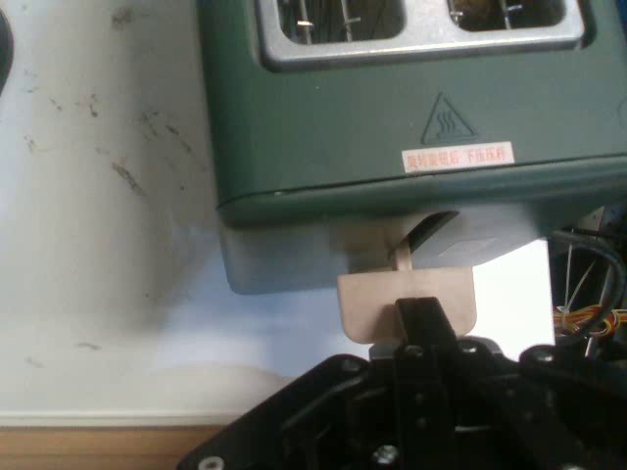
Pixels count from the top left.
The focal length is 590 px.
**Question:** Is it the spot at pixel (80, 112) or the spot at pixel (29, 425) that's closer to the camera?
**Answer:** the spot at pixel (29, 425)

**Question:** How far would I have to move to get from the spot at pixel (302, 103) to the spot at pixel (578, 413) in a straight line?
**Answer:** 10.0 cm

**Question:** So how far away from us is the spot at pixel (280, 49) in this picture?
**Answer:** 15.9 cm

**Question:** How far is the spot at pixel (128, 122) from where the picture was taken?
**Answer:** 32.0 cm

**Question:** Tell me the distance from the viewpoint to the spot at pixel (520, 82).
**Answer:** 16.6 cm

